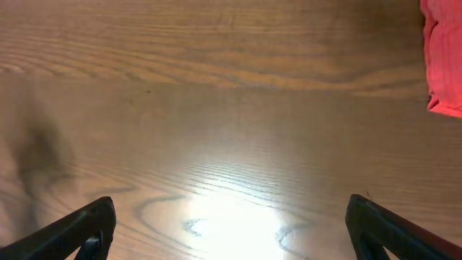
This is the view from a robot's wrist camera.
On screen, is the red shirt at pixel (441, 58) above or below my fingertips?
above

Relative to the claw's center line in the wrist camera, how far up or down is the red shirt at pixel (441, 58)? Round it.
3cm up

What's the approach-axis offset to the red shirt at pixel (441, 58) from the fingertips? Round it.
roughly 21cm

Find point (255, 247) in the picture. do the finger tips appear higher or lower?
higher

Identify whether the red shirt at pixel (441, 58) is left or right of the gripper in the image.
right

